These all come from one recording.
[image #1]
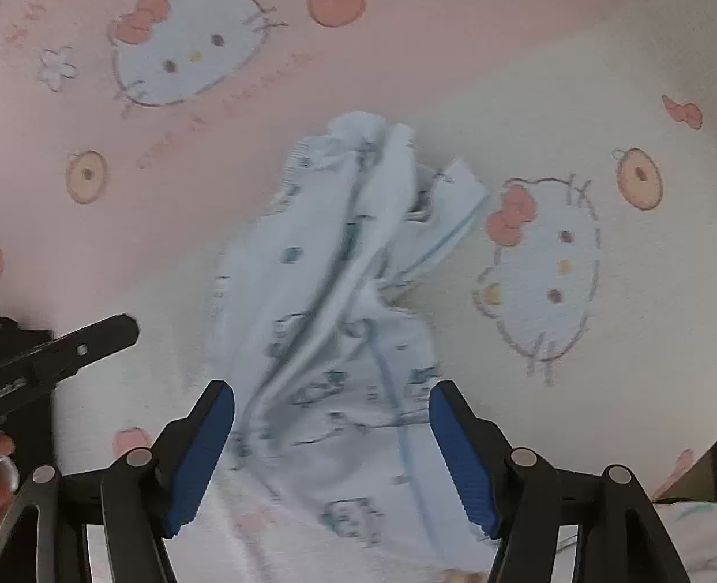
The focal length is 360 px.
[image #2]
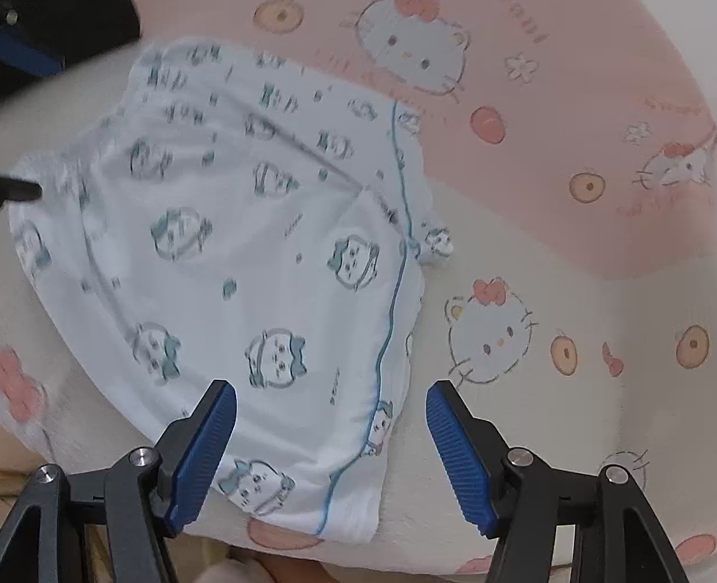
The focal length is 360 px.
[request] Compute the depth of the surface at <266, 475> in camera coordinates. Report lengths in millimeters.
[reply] about 175 millimetres
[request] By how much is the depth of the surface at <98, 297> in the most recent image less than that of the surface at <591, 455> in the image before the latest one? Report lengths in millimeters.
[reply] 37 millimetres
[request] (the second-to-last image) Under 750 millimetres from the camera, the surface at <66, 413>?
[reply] yep
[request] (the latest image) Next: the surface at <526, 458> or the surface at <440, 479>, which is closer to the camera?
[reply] the surface at <526, 458>
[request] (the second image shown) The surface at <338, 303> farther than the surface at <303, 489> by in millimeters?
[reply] about 61 millimetres
